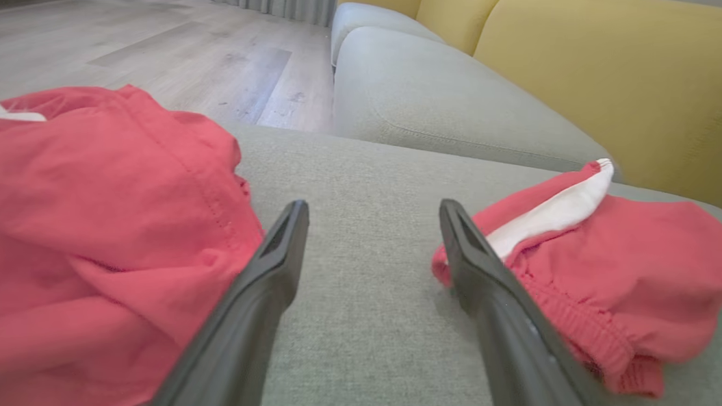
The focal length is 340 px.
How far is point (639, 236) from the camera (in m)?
0.25
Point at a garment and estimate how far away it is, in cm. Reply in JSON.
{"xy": [625, 265], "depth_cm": 19.6}
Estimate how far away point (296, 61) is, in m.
2.00
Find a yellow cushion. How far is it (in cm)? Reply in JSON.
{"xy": [674, 77], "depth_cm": 65.5}
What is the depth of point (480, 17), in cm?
155.7
